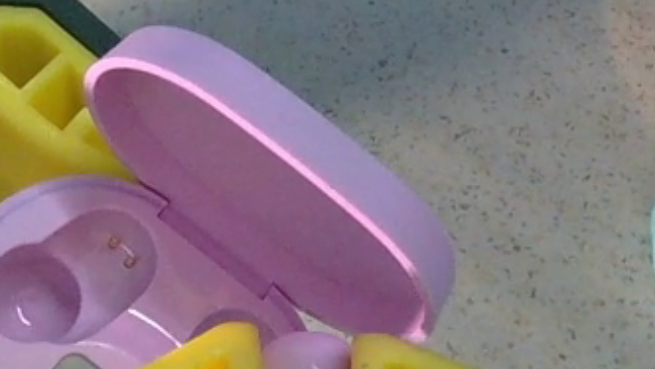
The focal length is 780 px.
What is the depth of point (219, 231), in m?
0.12
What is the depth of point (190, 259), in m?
0.12
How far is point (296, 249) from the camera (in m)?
0.12
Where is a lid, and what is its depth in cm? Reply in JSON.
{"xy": [283, 198], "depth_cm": 11.6}
